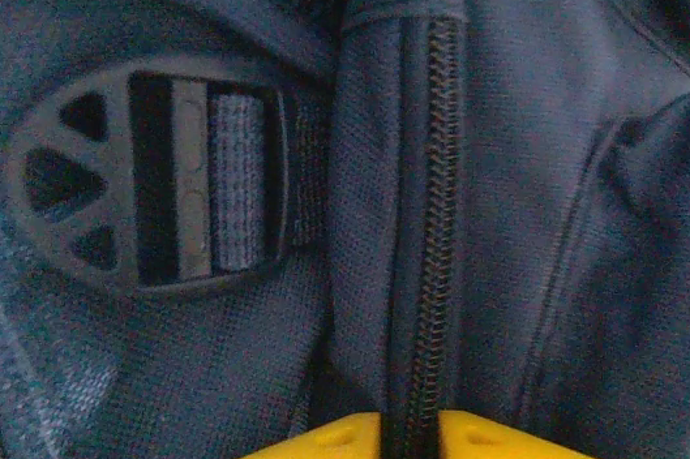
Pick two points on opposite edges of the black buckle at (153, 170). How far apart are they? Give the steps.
Real span ≈ 3.5 cm
Endpoints: (153, 59), (153, 294)
Apparent span = 294 − 59 = 235 px
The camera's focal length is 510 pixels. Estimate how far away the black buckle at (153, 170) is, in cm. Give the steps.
Distance from the camera = focal length × real span / apparent span = 510 × 3.5 / 235 = 7.6 cm
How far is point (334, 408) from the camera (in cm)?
9.3
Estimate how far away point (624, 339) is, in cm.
9.1
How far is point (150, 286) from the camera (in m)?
0.079
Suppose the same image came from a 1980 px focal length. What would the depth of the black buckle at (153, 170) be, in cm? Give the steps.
Distance from the camera = focal length × real span / apparent span = 1980 × 3.5 / 235 = 29.5 cm
